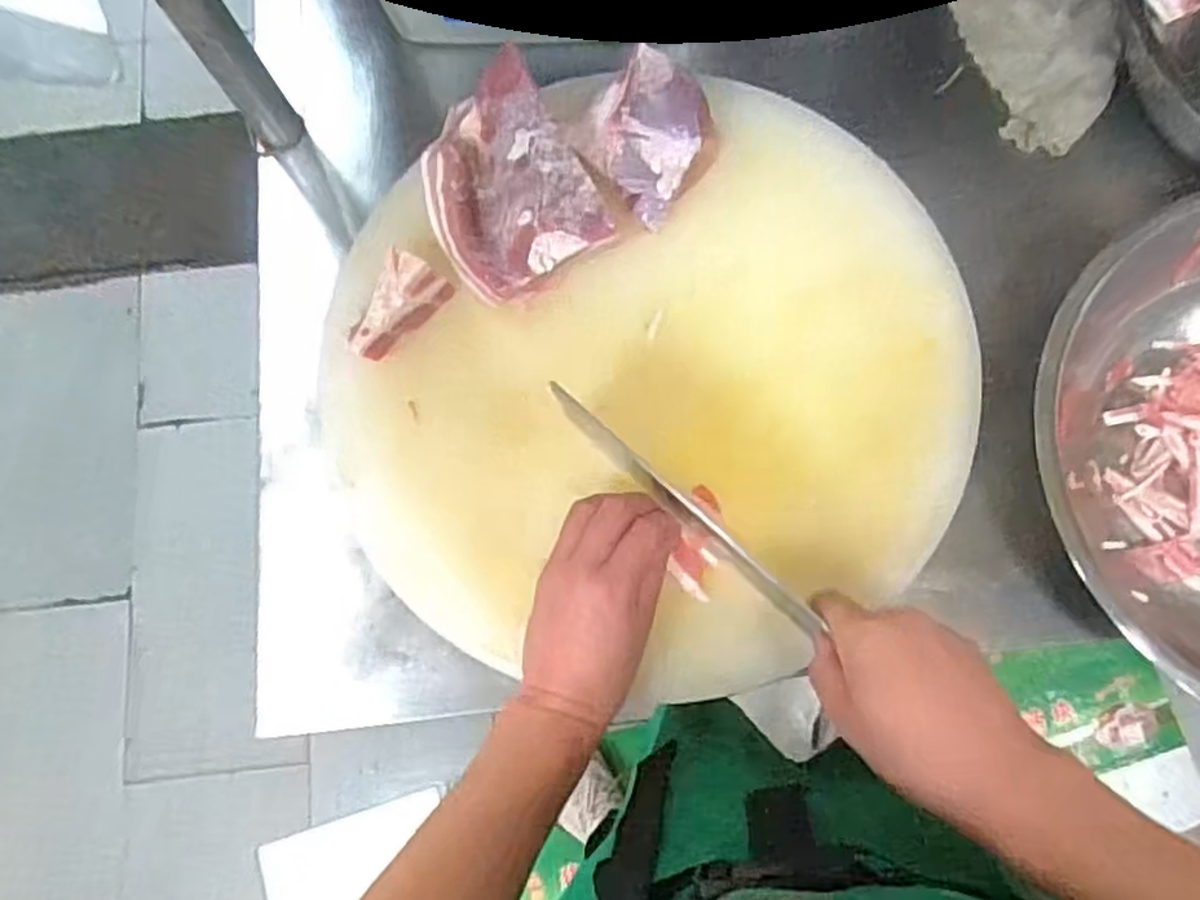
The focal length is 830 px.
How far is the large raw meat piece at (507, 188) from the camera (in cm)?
57.3
